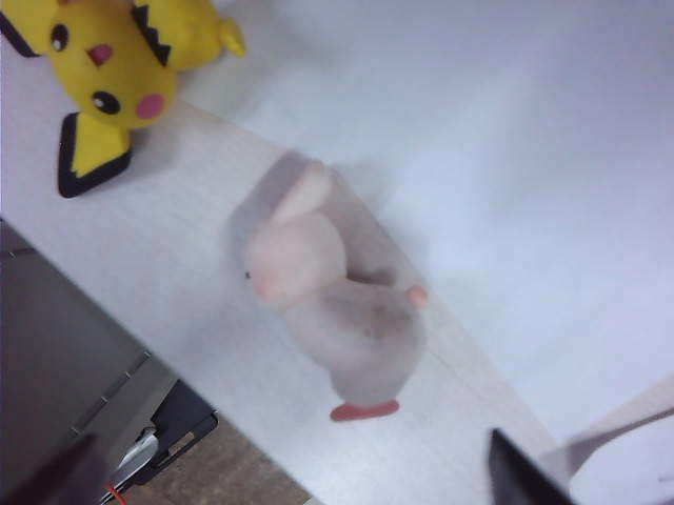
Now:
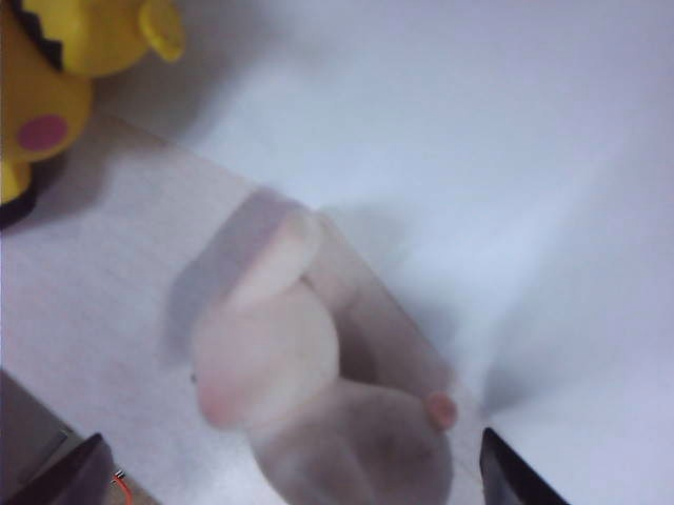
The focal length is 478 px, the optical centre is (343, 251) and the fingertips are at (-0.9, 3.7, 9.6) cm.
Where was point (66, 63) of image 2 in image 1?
[170, 61]
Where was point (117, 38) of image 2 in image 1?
[206, 44]
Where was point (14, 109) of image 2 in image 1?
[134, 90]
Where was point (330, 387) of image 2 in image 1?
[340, 278]
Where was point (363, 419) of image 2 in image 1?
[364, 296]
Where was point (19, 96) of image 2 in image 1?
[139, 80]
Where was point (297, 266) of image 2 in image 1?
[318, 195]
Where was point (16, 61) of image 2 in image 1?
[137, 58]
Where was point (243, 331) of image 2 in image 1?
[284, 236]
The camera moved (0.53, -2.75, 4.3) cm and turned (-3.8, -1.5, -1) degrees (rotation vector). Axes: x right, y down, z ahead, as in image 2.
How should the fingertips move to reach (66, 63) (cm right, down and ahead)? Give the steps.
Same point in image 1: (170, 61)
Lens distortion: small
Corrected for the turn = (170, 61) rotated by (3.8, 1.5, 1) degrees = (183, 22)
Parallax in x = 183 - 66 = 117 px
Pixels from centre = 183 - 343 = -160 px
Depth = (focal length * move right - pixels from centre * move ahead) / parallax = (478 * 0.53 - (-160) * 4.3) / 117 = (253.34 - (-688)) / 117 = 941.34 / 117 = 8.0 cm
Right of the camera = (x - centre x) * depth / focal length = (66 - 343) * 8.0 / 478 = -4.6 cm
Down from the camera = (y - centre y) * depth / focal length = (63 - 251) * 8.0 / 478 = -3.1 cm
From the fingertips = (right, down, depth) - fingertips = (-4.6, -3.1, 8.0) - (-0.9, 3.7, 9.6) = (-3.7, -6.8, -1.6) cm
Is that point where the fingertips would close? no
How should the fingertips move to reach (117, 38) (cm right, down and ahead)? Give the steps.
Same point in image 1: (206, 44)
Lens distortion: small
Corrected for the turn = (206, 44) rotated by (3.8, 1.5, 1) degrees = (219, 4)
Parallax in x = 219 - 117 = 102 px
Pixels from centre = 219 - 343 = -124 px
Depth = (focal length * move right - pixels from centre * move ahead) / parallax = (478 * 0.53 - (-124) * 4.3) / 102 = (253.34 - (-533.2)) / 102 = 786.54 / 102 = 7.7 cm
Right of the camera = (x - centre x) * depth / focal length = (117 - 343) * 7.7 / 478 = -3.6 cm
Down from the camera = (y - centre y) * depth / focal length = (38 - 251) * 7.7 / 478 = -3.4 cm
From the fingertips = (right, down, depth) - fingertips = (-3.6, -3.4, 7.7) - (-0.9, 3.7, 9.6) = (-2.7, -7.1, -1.9) cm
Is that point where the fingertips would close? no
